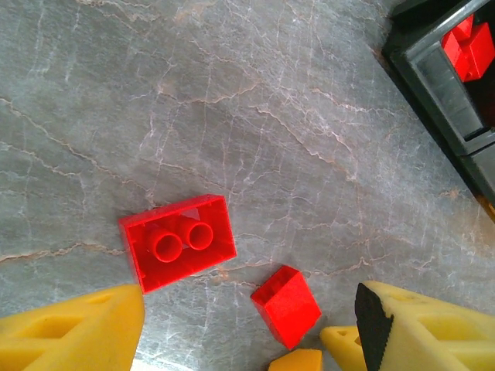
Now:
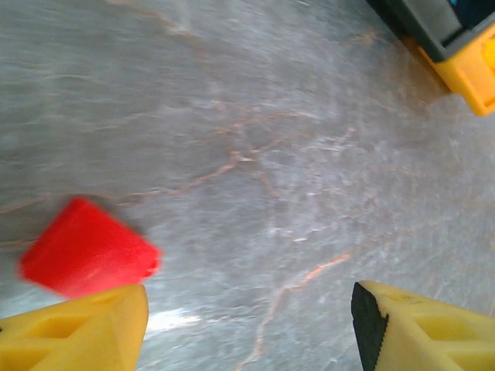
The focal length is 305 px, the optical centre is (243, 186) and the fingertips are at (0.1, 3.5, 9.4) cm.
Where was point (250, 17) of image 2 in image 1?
[387, 174]
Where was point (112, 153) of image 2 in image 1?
[304, 244]
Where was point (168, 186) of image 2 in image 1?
[324, 271]
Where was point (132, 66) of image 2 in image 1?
[326, 195]
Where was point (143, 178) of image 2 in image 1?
[314, 263]
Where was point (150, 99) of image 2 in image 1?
[329, 215]
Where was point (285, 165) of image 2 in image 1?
[387, 273]
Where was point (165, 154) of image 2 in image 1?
[328, 250]
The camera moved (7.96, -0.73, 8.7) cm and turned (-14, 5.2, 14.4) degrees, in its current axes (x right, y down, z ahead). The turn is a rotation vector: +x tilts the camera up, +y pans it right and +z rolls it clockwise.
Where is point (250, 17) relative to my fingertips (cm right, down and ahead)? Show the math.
Match in image 1: (387, 174)
Lens distortion: small
With the camera's turn undone = (387, 174) rotated by (14, -5.2, -14.4) degrees = (344, 66)
Parallax in x = 344 - 250 = 94 px
Pixels from centre = 344 - 243 = 101 px
Depth = (focal length * move right - pixels from centre * move ahead) / parallax = (305 * 7.96 - 101 * 8.7) / 94 = (2427.8 - 878.7) / 94 = 1549.1 / 94 = 16.5 cm
Right of the camera = (x - centre x) * depth / focal length = (250 - 243) * 16.5 / 305 = 0.4 cm
Down from the camera = (y - centre y) * depth / focal length = (17 - 186) * 16.5 / 305 = -9.1 cm
From the fingertips = (right, down, depth) - fingertips = (0.4, -9.1, 16.5) - (0.1, 3.5, 9.4) = (0.3, -12.6, 7.1) cm
Between the fingers? no
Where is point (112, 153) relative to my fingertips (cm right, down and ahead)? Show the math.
Match in image 1: (304, 244)
Lens distortion: small
With the camera's turn undone = (304, 244) rotated by (14, -5.2, -14.4) degrees = (278, 156)
Parallax in x = 278 - 112 = 166 px
Pixels from centre = 278 - 243 = 35 px
Depth = (focal length * move right - pixels from centre * move ahead) / parallax = (305 * 7.96 - 35 * 8.7) / 166 = (2427.8 - 304.5) / 166 = 2123.3 / 166 = 12.8 cm
Right of the camera = (x - centre x) * depth / focal length = (112 - 243) * 12.8 / 305 = -5.5 cm
Down from the camera = (y - centre y) * depth / focal length = (153 - 186) * 12.8 / 305 = -1.4 cm
From the fingertips = (right, down, depth) - fingertips = (-5.5, -1.4, 12.8) - (0.1, 3.5, 9.4) = (-5.6, -4.9, 3.4) cm
Between the fingers? no
